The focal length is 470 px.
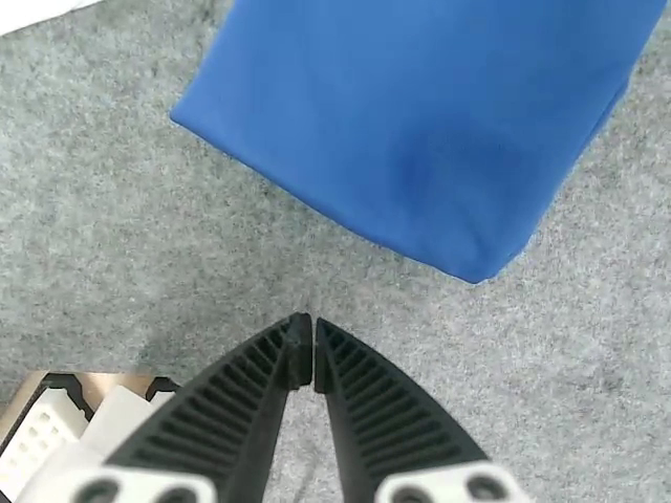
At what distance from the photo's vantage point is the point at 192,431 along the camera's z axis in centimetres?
8.7

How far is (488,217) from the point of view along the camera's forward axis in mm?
184

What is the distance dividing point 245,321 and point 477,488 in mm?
191

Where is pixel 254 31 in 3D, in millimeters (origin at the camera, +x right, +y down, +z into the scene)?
(-34, -82, 176)

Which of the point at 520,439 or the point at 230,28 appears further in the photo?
the point at 520,439

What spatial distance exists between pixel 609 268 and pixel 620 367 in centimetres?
6.7

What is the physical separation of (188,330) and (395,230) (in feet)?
0.42

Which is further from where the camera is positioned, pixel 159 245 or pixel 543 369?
pixel 543 369

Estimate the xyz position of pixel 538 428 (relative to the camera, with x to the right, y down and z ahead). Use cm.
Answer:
(12.0, 11.0, 29.6)

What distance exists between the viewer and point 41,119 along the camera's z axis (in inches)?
8.30

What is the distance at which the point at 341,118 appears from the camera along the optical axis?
0.18 metres

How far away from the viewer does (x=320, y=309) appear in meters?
0.25

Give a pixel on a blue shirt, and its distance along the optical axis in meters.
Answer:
[419,116], 0.181 meters

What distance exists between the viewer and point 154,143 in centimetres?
21.9

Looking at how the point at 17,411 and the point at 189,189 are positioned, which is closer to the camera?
the point at 189,189

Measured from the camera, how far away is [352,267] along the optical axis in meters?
0.25

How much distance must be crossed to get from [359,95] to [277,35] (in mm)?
38

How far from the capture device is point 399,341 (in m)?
0.27
